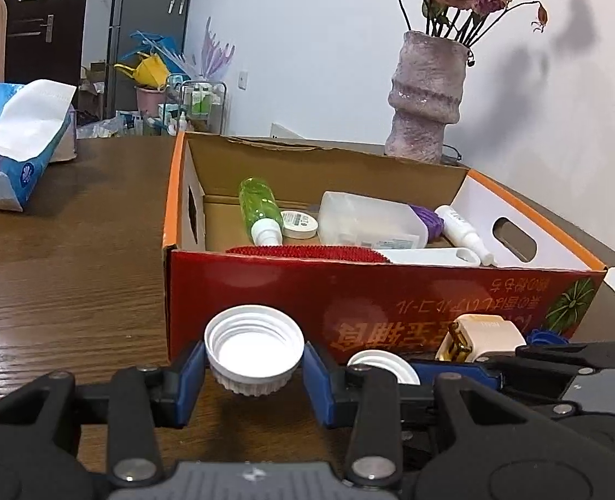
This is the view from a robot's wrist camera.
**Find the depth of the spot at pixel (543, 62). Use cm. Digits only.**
64

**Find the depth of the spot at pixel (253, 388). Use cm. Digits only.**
14

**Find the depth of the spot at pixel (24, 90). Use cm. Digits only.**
31

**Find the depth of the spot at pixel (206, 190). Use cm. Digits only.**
38

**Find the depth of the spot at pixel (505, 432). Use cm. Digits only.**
7

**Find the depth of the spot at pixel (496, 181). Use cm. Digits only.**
79

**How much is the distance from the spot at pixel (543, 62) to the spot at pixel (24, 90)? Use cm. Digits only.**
84

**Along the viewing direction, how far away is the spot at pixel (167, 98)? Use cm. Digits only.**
206

